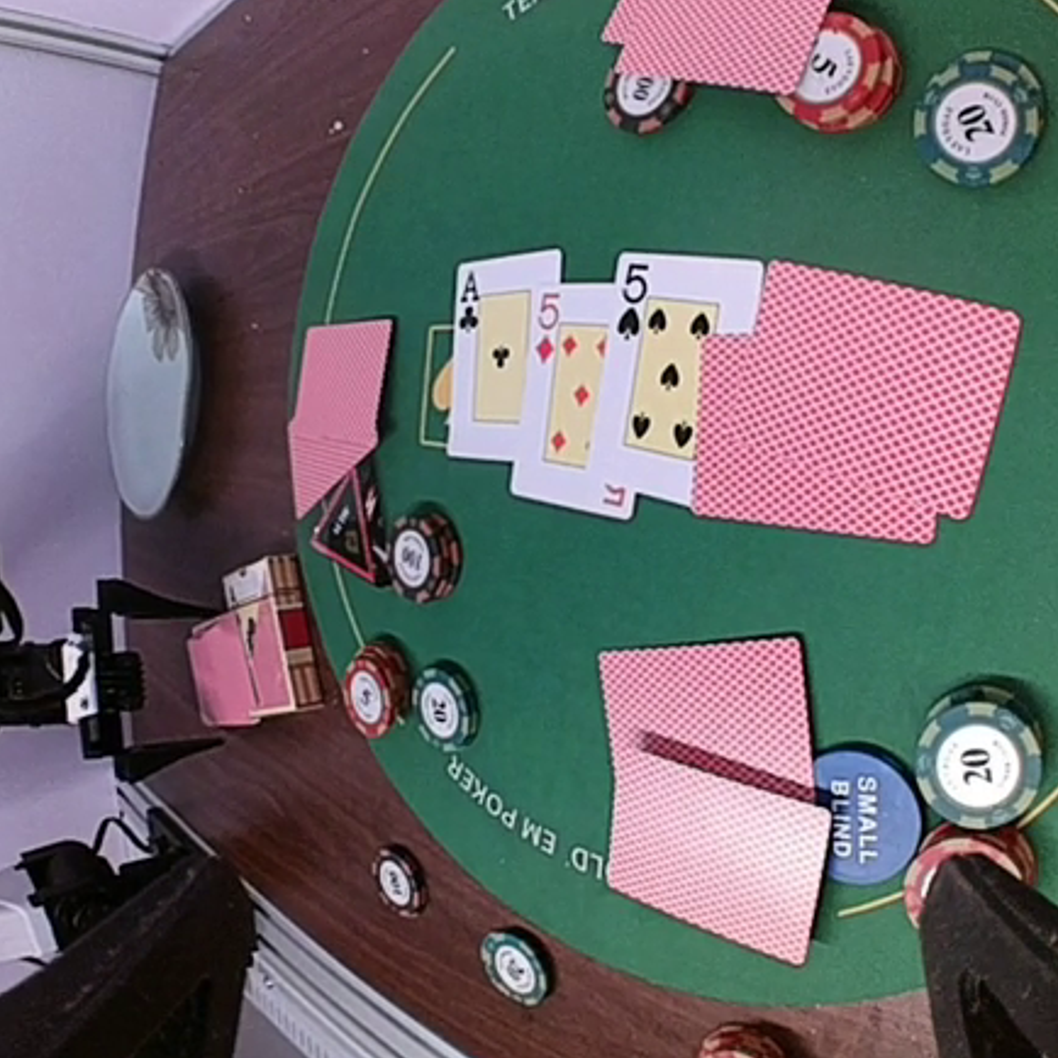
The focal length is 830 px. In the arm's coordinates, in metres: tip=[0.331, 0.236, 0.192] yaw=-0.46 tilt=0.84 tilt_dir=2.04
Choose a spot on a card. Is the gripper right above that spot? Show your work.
Card: pixel (493, 291)
Spot straight below the gripper: (977, 676)
Gap right in the picture ≈ -0.196 m
Gap up in the picture ≈ 0.150 m
Picture right, in the arm's axes = (cos(yaw), sin(yaw)) = (cos(-0.46), sin(-0.46)) = (0.896, -0.444)
Picture up, in the arm's axes = (-sin(yaw), cos(yaw)) = (0.444, 0.896)
Move = gap right × picture right + gap up × picture up = -0.196 × (0.896, -0.444) + 0.150 × (0.444, 0.896) = (-0.109, 0.221) m
New position = tip + move = (0.331, 0.236) + (-0.109, 0.221) = (0.222, 0.457) m
Length of the move = √((-0.109)² + 0.221²) = 0.246 m
Lined up (within 0.02 m)? 0.246 ≥ 0.02, so no
